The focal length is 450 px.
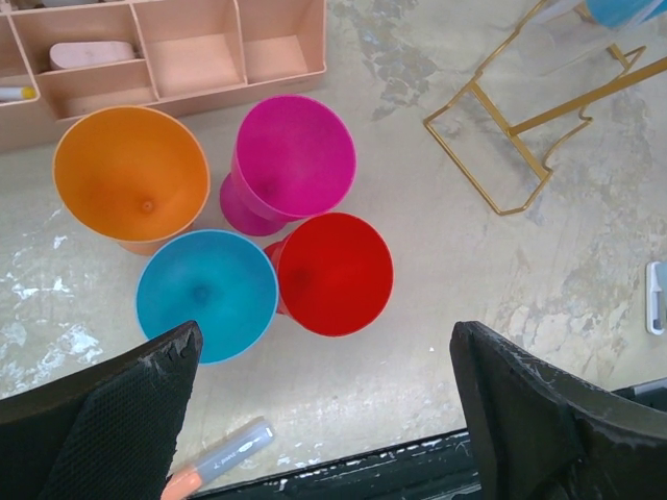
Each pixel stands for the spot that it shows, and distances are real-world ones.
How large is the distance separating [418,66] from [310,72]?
0.142m

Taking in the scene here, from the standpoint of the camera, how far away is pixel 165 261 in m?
0.295

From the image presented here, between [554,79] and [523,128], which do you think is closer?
[523,128]

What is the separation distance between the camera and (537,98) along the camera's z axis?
592mm

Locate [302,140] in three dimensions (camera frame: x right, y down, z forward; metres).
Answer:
(-0.023, -0.086, 0.352)

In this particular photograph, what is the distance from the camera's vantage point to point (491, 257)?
545 mm

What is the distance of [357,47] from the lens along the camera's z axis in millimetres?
511

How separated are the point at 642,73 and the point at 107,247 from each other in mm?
483

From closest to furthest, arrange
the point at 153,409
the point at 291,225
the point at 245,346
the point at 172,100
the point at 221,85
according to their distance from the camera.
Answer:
the point at 153,409 < the point at 245,346 < the point at 172,100 < the point at 221,85 < the point at 291,225

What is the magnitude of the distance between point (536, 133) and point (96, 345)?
56.8cm

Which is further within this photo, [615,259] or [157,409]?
[615,259]

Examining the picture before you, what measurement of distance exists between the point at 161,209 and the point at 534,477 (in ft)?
1.124

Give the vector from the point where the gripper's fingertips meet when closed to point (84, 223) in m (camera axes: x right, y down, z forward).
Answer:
(-0.142, -0.041, 0.115)

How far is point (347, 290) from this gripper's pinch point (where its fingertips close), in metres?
0.215

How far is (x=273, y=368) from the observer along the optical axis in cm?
44.9

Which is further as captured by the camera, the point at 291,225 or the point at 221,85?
the point at 291,225

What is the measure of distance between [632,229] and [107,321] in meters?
0.685

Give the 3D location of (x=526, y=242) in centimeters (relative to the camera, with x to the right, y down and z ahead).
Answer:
(25.1, -1.0, 56.5)

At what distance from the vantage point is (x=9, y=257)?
38.7 cm

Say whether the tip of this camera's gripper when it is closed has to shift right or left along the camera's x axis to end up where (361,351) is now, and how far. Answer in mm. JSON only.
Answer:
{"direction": "right", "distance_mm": 29}

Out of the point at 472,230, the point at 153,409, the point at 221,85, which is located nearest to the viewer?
the point at 153,409

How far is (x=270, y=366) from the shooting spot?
44.8 centimetres

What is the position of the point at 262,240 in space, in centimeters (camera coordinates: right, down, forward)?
(-7.1, -1.0, 45.8)

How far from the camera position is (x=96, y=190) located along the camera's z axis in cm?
31.5

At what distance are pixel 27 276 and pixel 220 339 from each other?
0.199 meters

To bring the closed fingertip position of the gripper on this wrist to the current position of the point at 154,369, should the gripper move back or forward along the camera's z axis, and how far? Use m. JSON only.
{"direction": "back", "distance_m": 0.032}

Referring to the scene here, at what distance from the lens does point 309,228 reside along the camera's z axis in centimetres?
32.2
